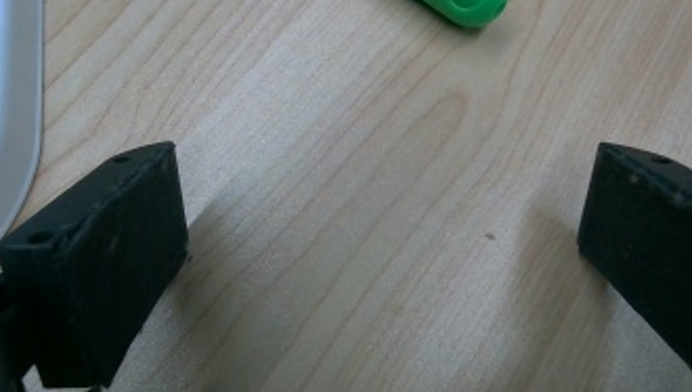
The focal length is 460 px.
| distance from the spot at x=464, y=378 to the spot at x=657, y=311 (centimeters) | 3.6 |
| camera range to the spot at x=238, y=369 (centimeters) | 8.9 |
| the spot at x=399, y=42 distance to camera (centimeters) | 11.8 |
